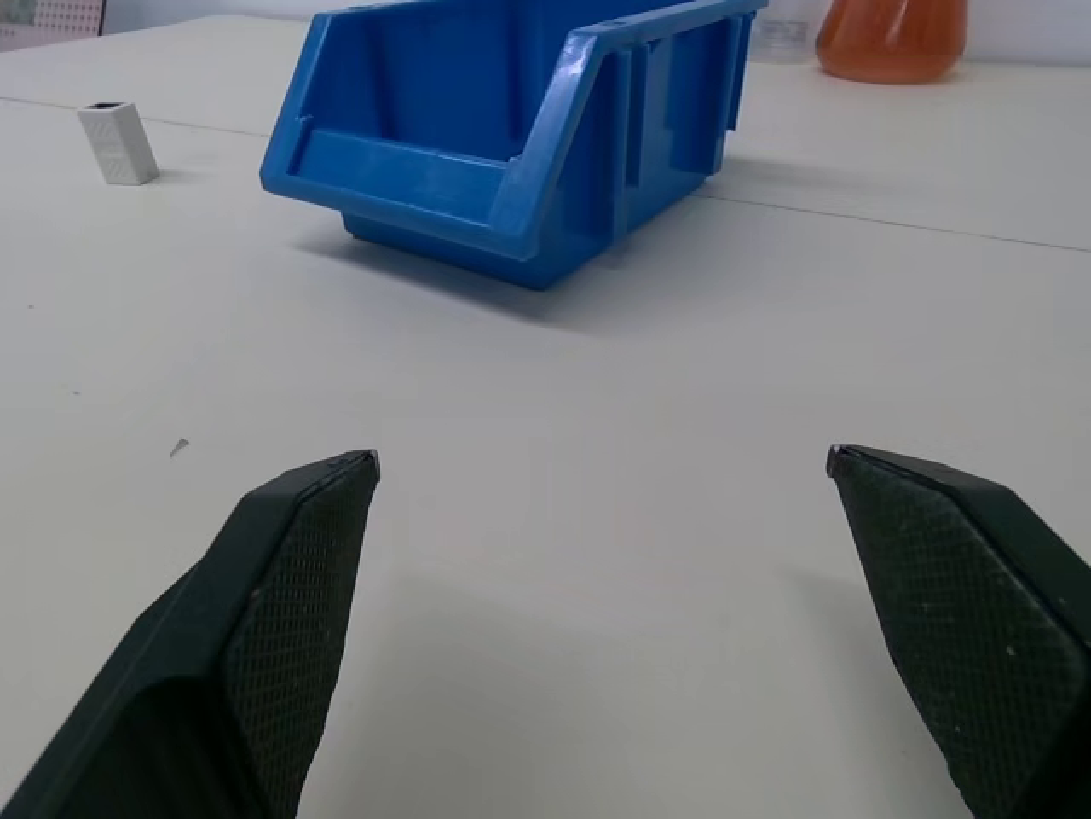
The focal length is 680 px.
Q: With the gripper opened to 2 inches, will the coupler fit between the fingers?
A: yes
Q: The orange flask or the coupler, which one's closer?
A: the coupler
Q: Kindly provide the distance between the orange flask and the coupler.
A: about 19.3 inches
